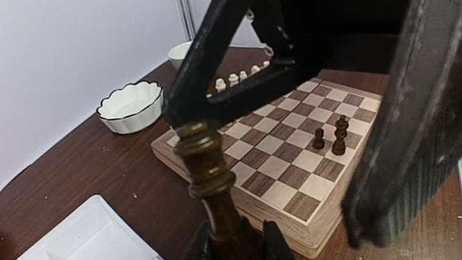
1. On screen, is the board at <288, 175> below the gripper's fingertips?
no
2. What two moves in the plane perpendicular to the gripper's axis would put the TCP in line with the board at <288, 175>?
right by 5.8 cm, then down by 12.2 cm
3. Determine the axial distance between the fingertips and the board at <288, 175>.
17.3 cm
